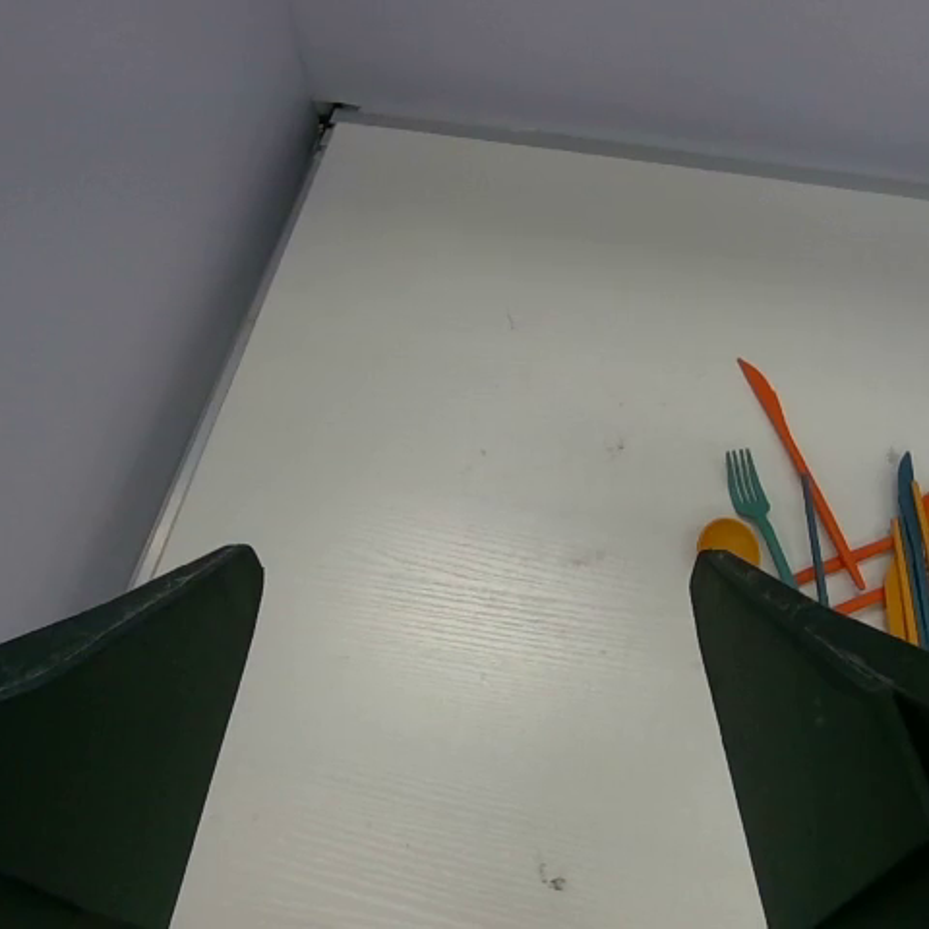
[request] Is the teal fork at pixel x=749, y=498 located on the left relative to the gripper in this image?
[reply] No.
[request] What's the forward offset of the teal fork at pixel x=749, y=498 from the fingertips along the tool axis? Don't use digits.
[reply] Two hundred thirty-one millimetres.
